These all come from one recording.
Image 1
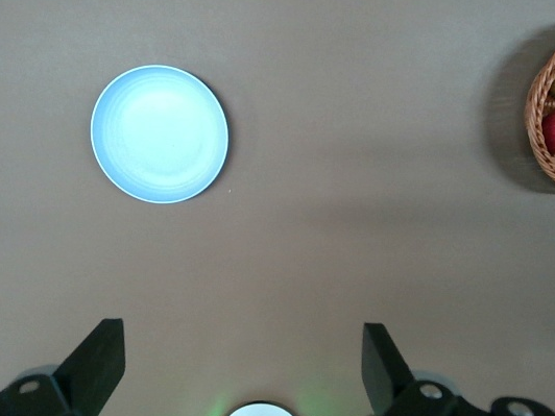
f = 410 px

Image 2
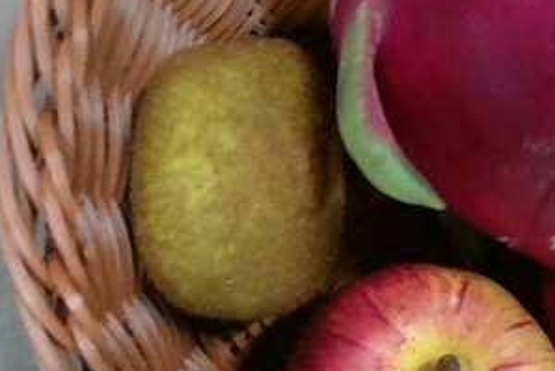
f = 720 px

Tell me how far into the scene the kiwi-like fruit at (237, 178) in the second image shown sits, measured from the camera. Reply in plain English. Roughly 6.2 in from the viewpoint.
